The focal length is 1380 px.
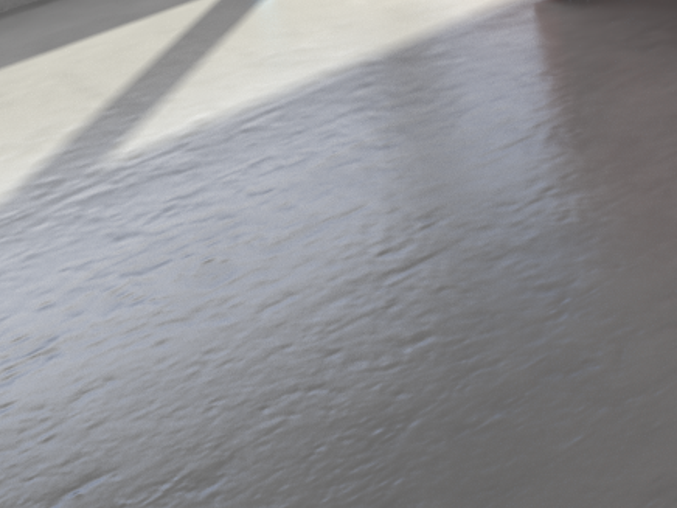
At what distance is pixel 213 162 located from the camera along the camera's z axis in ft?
14.2

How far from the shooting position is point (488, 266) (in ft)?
11.2

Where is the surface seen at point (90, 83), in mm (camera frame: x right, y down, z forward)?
(-933, -646, 5226)

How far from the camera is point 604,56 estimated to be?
179 inches

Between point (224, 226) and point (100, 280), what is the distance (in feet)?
1.26

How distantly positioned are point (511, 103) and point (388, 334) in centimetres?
137

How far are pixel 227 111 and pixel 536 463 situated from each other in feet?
7.68

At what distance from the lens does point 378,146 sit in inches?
166

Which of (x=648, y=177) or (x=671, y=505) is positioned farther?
(x=648, y=177)

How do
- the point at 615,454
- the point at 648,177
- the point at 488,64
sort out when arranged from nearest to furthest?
the point at 615,454 → the point at 648,177 → the point at 488,64

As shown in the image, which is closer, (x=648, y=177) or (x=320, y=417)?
(x=320, y=417)

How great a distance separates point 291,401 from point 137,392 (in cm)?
38

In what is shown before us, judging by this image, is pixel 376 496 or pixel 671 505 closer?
pixel 671 505

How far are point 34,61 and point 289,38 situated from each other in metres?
1.07

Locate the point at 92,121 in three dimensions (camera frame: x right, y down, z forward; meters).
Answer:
(-0.86, -0.46, 4.84)

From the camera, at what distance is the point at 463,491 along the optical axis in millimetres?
2648

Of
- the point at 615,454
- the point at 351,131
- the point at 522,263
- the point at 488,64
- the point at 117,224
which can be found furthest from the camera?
the point at 488,64

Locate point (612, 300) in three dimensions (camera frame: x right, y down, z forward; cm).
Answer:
(63, 11, 316)

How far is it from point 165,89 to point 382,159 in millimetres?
1221

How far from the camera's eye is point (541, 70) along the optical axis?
4.54 m

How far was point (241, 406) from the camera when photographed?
120 inches

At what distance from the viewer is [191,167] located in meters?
4.32

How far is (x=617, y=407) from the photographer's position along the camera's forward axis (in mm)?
2793
